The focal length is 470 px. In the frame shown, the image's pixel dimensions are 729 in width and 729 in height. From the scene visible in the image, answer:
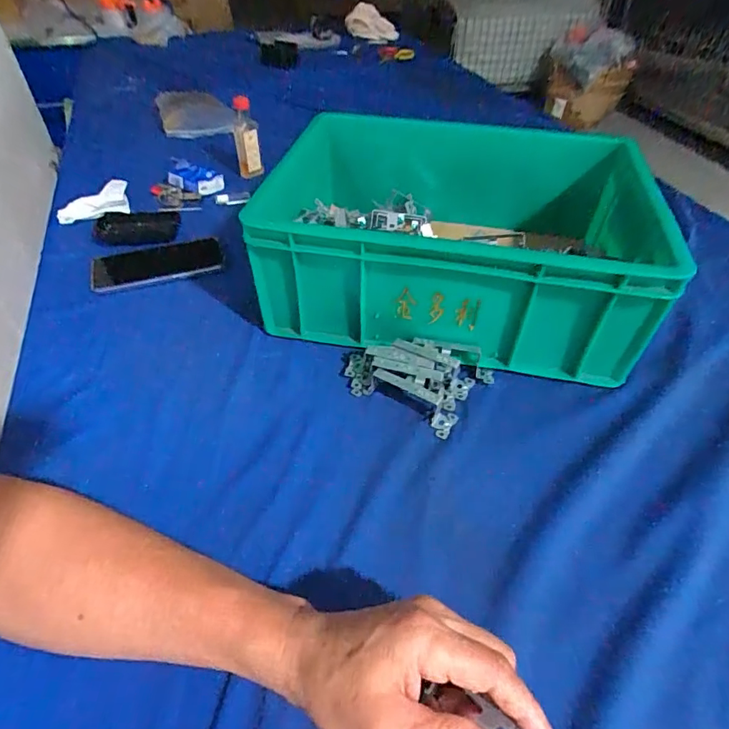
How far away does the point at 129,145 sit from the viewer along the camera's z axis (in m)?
1.051

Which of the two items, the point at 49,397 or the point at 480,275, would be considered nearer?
the point at 480,275

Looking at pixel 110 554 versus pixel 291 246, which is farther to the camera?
pixel 291 246

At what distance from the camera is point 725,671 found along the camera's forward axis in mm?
311

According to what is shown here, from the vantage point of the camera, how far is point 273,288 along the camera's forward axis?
0.491 m

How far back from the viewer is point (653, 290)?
0.401 m

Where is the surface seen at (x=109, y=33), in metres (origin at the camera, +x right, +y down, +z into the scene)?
(-0.701, -0.911, 1.303)

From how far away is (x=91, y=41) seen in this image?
1.254 meters

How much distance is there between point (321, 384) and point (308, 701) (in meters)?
0.292

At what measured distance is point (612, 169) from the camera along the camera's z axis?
588mm

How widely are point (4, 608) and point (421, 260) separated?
38.7 centimetres

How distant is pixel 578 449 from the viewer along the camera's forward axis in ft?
1.411

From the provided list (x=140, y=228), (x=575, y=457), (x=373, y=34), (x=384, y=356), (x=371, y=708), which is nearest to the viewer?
(x=371, y=708)

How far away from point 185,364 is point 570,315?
1.351ft

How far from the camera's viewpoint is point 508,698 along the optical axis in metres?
0.238

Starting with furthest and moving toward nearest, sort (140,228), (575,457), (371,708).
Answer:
1. (140,228)
2. (575,457)
3. (371,708)

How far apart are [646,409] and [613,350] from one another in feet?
0.221

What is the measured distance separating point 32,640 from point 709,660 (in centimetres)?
43.7

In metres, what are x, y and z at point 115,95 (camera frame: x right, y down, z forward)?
(-0.577, -0.625, 1.099)

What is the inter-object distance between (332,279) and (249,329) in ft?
0.439

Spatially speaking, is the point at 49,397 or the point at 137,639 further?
the point at 49,397

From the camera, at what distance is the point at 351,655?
25.3 centimetres

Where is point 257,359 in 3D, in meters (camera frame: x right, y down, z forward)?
(-0.118, -0.005, 0.522)
